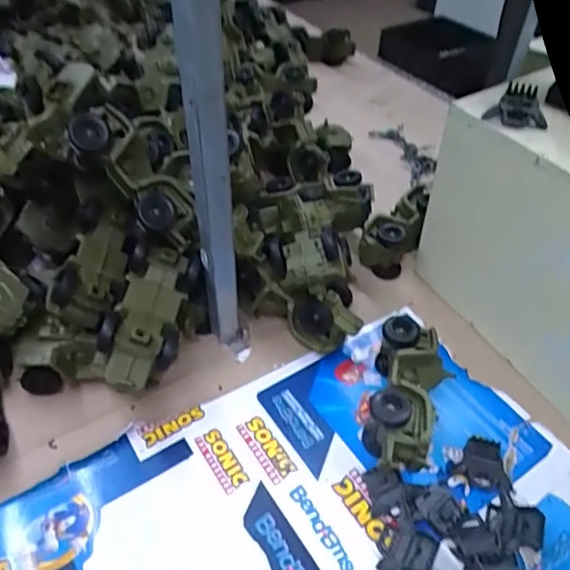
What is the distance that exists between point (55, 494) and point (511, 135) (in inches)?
24.89

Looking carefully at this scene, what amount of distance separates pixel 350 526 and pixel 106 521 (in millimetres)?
255

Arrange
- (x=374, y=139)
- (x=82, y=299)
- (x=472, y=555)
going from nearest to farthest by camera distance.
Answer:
(x=472, y=555), (x=82, y=299), (x=374, y=139)

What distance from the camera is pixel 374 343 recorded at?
0.731 metres

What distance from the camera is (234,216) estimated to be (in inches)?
26.31

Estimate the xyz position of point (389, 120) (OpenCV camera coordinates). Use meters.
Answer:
(0.245, -0.385, 1.230)

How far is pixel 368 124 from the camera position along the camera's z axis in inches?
47.16

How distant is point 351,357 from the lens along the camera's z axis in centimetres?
71.9

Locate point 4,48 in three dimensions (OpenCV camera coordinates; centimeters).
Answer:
(-73.4, -61.8, 137.5)

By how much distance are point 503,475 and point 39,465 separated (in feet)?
1.691

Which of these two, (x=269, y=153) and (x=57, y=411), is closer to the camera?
(x=57, y=411)

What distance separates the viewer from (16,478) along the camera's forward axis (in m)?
0.578

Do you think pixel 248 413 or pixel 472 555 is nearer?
pixel 472 555

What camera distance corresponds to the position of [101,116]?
60.1 centimetres

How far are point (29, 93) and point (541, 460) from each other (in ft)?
2.716

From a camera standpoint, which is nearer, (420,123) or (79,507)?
(79,507)

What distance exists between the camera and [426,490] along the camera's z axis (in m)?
0.568

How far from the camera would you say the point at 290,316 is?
0.701 m

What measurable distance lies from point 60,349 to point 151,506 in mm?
214

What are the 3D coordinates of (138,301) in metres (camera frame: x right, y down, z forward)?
(-0.166, 0.018, 0.596)

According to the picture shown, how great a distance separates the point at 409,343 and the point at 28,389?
1.538 feet

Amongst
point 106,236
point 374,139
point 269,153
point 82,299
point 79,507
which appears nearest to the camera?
point 79,507

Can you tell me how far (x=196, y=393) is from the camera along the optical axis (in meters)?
0.659
